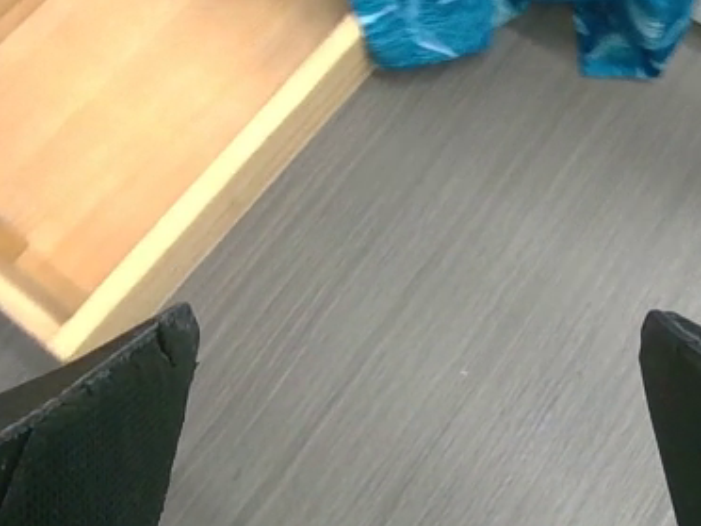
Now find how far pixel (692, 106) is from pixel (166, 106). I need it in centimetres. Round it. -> 36 centimetres
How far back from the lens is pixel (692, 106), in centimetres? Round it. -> 48 centimetres
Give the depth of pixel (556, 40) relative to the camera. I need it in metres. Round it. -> 0.51 metres
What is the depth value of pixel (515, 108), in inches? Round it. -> 20 inches
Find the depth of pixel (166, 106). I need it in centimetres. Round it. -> 52 centimetres
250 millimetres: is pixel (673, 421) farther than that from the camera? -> no
